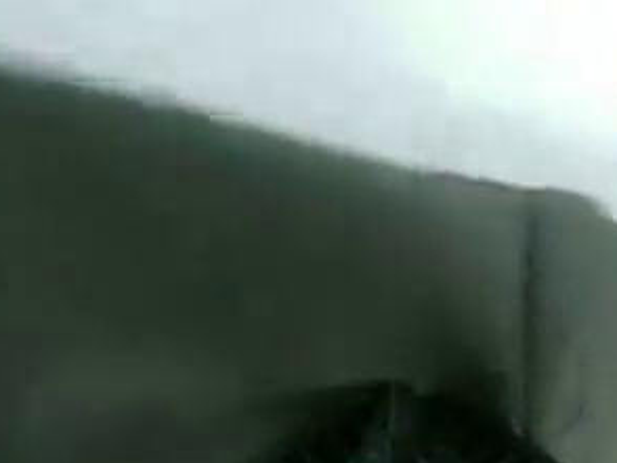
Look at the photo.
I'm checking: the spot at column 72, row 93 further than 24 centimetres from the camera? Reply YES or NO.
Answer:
NO
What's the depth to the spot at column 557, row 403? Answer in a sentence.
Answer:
The distance between the lens and the spot at column 557, row 403 is 12.9 centimetres.
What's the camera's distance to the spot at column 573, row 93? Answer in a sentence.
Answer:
Seen from the camera, the spot at column 573, row 93 lies at a depth of 12.4 centimetres.
